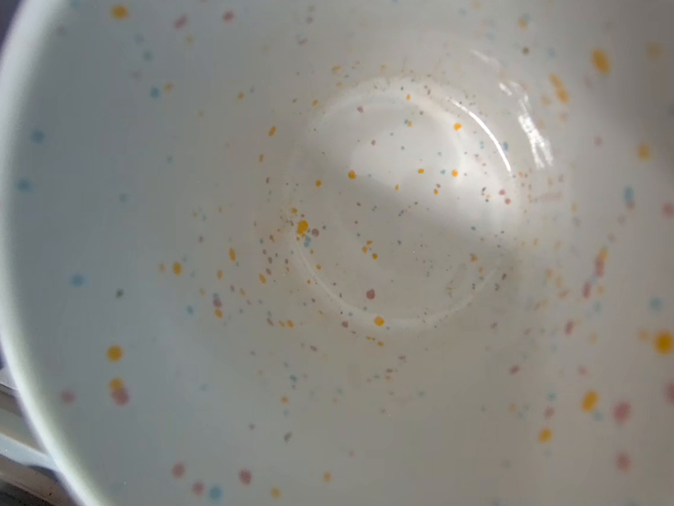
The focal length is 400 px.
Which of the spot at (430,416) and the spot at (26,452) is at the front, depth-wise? Pretty sure it's the spot at (430,416).
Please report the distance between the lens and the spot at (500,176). About 0.106 m.
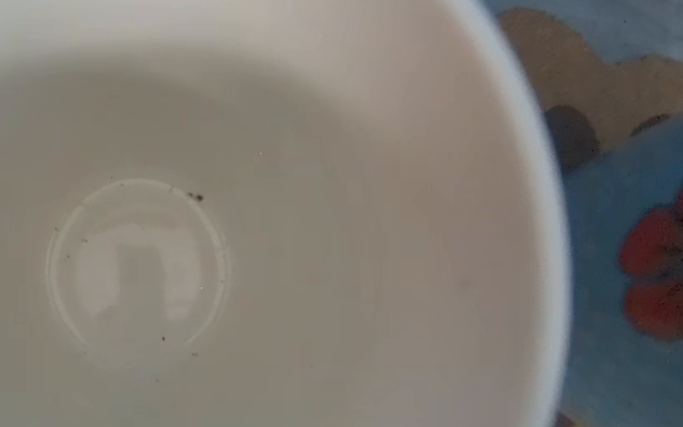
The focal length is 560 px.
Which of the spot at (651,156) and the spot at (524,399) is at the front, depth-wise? Pretty sure it's the spot at (524,399).
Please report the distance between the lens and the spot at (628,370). About 0.116 m.
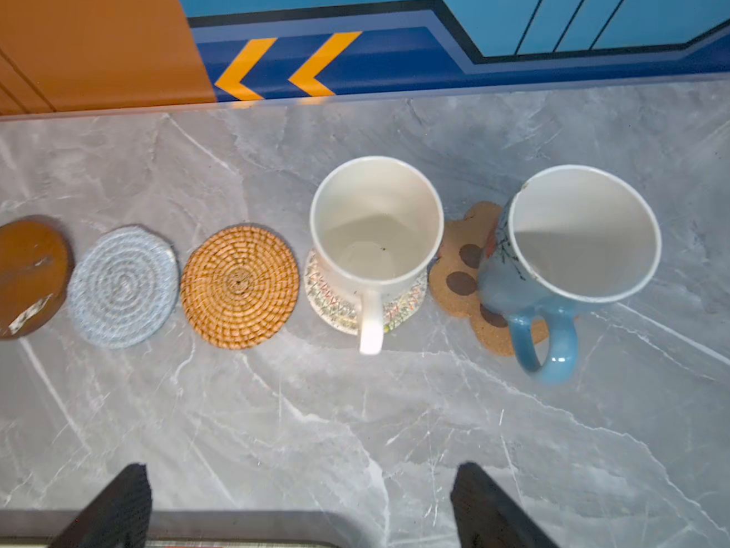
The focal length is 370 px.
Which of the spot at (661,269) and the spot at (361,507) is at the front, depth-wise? Pretty sure it's the spot at (361,507).
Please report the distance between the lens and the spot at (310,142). About 0.380 m.
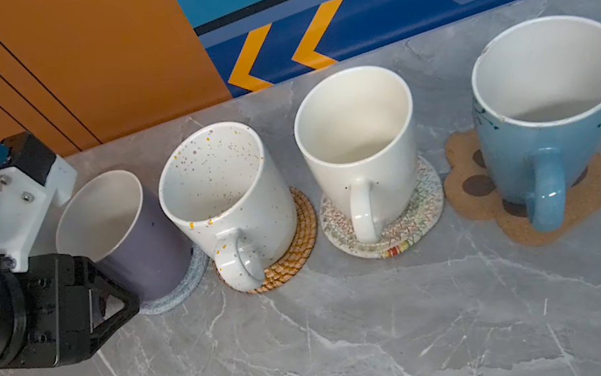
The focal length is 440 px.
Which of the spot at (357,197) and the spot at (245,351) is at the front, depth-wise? Pretty sure it's the spot at (357,197).
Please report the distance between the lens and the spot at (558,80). About 0.308 m.
